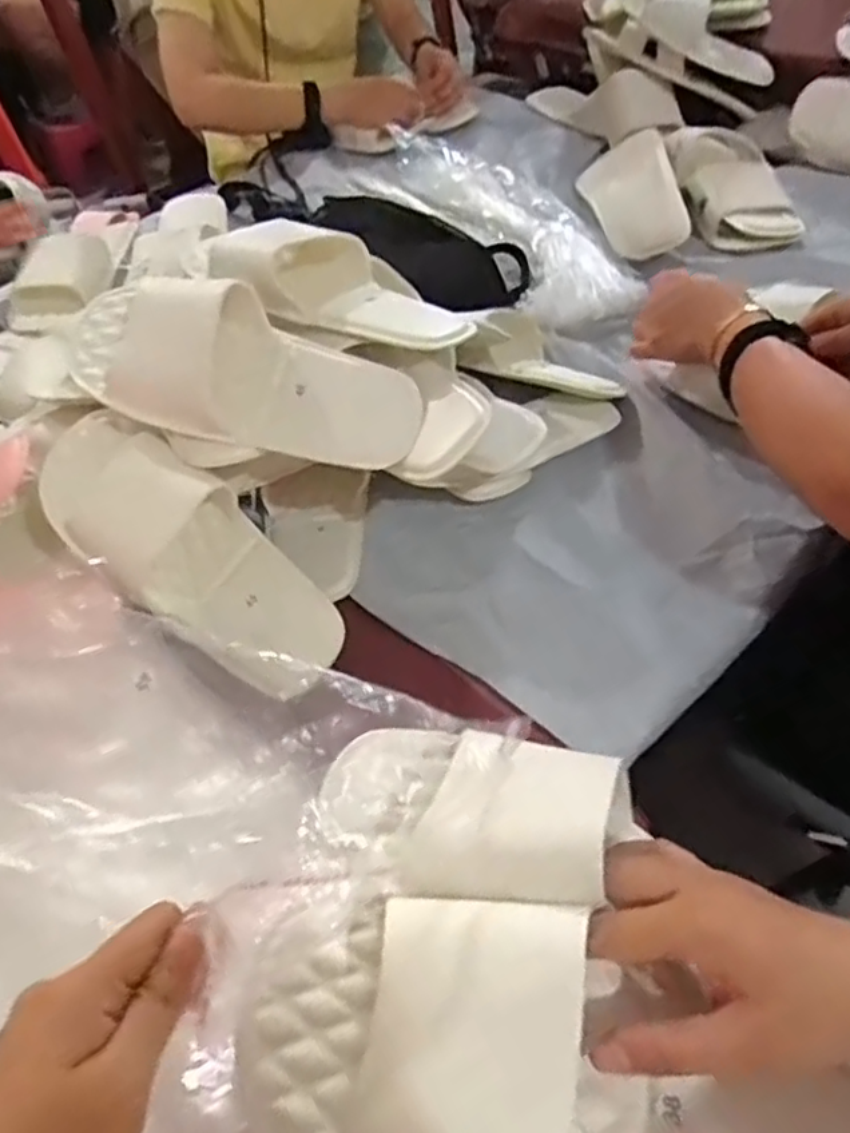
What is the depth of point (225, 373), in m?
0.591
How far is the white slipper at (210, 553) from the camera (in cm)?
60.7
